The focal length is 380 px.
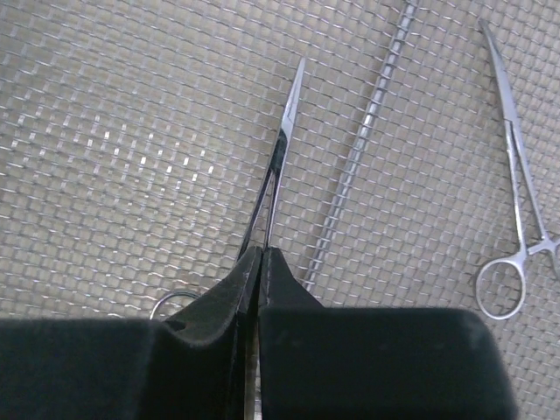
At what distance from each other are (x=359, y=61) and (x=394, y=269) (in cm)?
8.8

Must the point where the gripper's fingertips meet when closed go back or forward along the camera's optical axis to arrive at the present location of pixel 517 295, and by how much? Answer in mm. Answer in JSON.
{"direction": "forward", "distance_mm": 25}

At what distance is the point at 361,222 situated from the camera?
16.0 cm

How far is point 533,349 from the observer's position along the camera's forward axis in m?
0.179

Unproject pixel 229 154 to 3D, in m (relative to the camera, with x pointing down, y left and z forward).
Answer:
(-0.022, 0.020, 0.150)

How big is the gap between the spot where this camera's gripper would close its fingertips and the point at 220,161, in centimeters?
4.1

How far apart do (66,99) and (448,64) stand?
0.496 feet

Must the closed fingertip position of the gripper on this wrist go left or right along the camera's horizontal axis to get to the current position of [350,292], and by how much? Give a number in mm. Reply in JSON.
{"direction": "right", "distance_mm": 36}

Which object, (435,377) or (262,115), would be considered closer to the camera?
(435,377)

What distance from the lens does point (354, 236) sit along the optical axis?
16.1 cm

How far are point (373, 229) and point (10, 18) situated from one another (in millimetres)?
159

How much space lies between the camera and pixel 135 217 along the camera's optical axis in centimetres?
14.9

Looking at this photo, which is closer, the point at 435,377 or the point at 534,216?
the point at 435,377

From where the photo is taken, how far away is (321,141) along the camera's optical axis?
6.05 inches

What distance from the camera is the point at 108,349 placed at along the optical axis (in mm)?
32

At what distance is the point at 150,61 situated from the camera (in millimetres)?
142

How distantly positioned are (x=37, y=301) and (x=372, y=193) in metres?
0.142

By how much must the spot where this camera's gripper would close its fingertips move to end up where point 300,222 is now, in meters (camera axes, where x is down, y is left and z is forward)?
(-0.013, -0.015, 0.007)

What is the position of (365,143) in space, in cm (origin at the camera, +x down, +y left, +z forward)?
(-2.7, -3.5, 15.6)

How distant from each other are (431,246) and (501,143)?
5.4 cm

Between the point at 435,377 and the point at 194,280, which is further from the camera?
the point at 194,280

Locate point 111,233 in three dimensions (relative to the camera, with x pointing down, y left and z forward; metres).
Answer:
(0.009, 0.066, 0.149)

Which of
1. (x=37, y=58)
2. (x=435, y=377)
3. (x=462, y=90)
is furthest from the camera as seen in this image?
(x=462, y=90)

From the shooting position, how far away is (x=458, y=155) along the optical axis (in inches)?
6.36

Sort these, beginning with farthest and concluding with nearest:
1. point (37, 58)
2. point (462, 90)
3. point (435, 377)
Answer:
point (462, 90) > point (37, 58) > point (435, 377)

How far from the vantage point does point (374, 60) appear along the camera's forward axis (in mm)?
152

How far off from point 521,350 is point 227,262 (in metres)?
0.145
